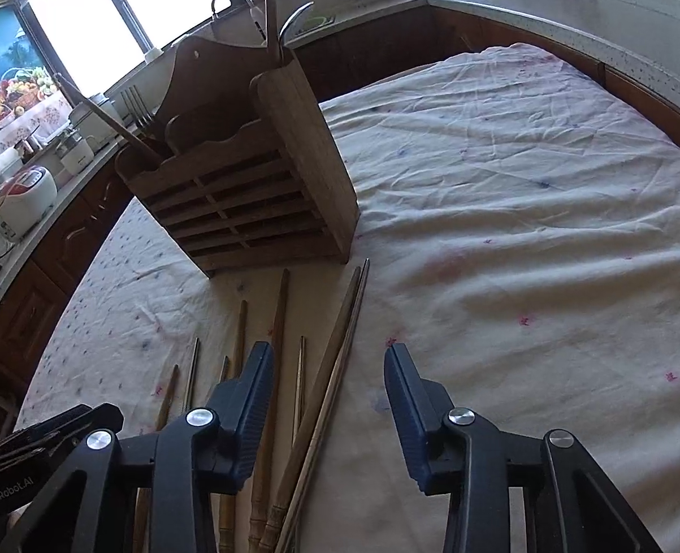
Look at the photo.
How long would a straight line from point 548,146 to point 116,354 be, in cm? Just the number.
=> 43.3
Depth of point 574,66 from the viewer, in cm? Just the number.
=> 33.0
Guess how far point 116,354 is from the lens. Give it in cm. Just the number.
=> 28.0
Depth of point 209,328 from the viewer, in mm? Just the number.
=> 253
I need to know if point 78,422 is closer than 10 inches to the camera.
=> Yes.
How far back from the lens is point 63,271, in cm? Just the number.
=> 93.0
